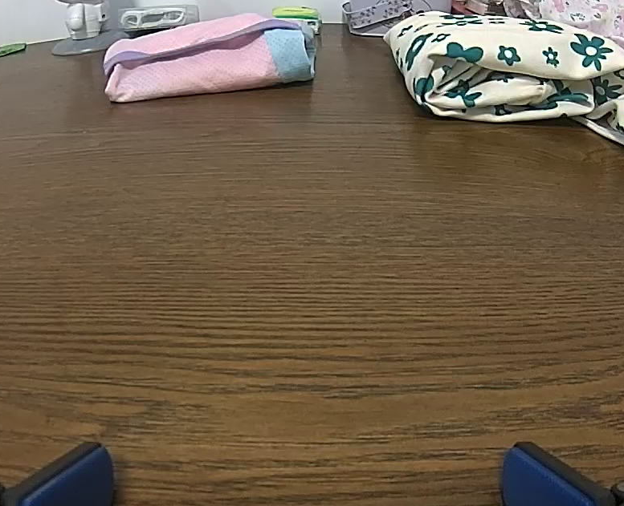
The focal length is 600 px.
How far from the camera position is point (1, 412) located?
0.556 ft

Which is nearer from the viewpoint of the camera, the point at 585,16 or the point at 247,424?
the point at 247,424

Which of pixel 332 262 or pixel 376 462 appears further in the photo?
pixel 332 262

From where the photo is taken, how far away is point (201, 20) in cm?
65.6

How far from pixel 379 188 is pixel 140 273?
12.6cm

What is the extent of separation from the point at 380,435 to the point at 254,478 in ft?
0.128

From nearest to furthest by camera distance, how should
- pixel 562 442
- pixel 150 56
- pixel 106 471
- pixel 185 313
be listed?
1. pixel 106 471
2. pixel 562 442
3. pixel 185 313
4. pixel 150 56

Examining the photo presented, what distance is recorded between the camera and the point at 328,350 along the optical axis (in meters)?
0.197

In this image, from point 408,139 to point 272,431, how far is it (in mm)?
229

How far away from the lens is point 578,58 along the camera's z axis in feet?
1.178

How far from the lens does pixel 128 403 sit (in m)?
0.176

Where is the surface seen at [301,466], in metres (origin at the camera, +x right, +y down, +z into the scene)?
(-0.003, 0.059, 0.157)

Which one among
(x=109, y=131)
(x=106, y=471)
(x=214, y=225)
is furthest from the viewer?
(x=109, y=131)

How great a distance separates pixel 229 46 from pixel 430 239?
0.820ft

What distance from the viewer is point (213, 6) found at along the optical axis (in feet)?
2.123

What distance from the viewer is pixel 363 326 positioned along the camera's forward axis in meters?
0.208

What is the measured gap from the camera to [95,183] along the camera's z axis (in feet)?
0.993

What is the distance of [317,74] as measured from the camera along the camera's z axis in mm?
467

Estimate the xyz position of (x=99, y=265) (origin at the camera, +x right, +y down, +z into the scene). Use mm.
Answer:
(-89, 4, 239)

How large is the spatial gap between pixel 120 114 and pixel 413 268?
25.7 cm

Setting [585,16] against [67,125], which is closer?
[67,125]

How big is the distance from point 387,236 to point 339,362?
0.081 metres

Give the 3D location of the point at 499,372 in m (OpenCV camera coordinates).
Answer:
(0.062, 0.039, 0.189)
